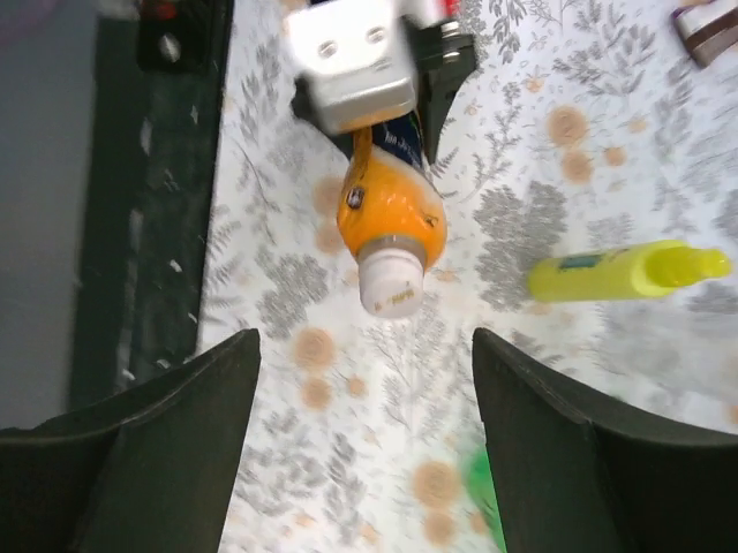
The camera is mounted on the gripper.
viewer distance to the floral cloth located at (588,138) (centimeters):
44
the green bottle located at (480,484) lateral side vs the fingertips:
right
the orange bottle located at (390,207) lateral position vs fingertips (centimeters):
1 to the right
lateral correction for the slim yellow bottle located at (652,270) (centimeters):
17 to the right
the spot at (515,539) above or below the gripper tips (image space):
below
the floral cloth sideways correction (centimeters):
21 to the right
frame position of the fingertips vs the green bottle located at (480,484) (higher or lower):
higher
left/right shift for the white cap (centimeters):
1 to the right
